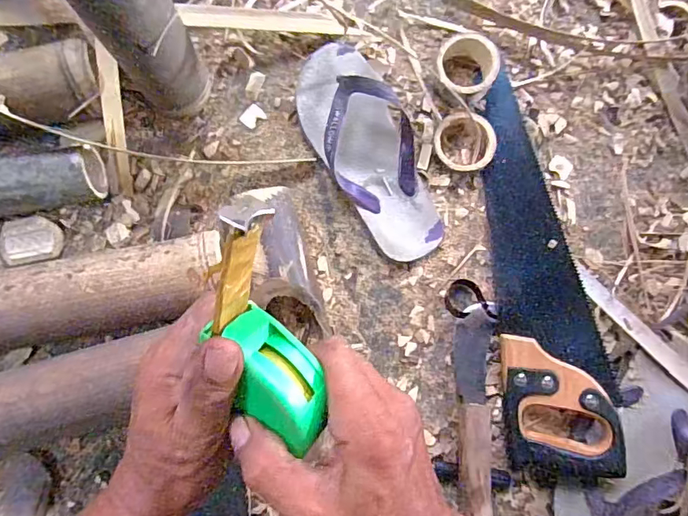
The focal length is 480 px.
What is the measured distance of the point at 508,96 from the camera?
1.793 ft

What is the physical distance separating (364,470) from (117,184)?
1.411 feet

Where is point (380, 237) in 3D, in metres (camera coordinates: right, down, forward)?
(0.040, -0.023, 0.520)

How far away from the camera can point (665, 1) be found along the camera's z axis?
0.566m

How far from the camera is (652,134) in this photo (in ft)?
1.808

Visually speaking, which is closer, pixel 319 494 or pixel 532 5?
pixel 319 494

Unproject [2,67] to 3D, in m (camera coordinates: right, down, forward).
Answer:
(-0.320, -0.179, 0.448)

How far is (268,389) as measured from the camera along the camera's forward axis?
23.0 cm

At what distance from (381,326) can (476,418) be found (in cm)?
13.5

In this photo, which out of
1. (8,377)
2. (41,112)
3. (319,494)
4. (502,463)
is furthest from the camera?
(502,463)

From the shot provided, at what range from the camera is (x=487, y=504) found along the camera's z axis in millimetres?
464

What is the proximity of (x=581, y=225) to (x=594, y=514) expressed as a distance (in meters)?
0.302

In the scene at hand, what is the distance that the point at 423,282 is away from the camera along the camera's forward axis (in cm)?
53.0

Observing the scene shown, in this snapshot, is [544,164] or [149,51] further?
[544,164]

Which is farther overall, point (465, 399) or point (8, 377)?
point (465, 399)

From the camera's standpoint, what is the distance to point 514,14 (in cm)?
55.4

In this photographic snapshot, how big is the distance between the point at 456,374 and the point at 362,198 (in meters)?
0.216

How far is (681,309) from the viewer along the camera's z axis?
52.5 cm

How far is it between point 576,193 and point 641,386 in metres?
0.220

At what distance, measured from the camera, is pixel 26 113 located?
457 millimetres

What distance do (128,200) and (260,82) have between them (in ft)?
0.645

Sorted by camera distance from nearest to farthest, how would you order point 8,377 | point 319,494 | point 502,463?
point 319,494
point 8,377
point 502,463

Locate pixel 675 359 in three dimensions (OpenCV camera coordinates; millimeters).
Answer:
(354, 108, 510)
